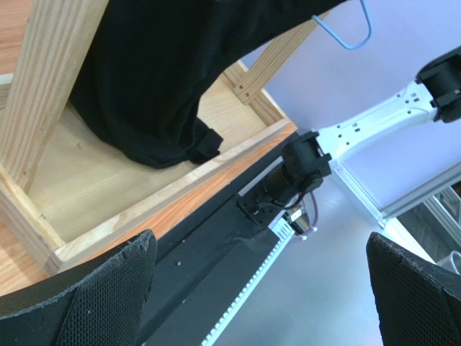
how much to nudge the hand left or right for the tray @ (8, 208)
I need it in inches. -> 10.7 in left
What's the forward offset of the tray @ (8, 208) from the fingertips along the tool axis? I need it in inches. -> 5.9 in
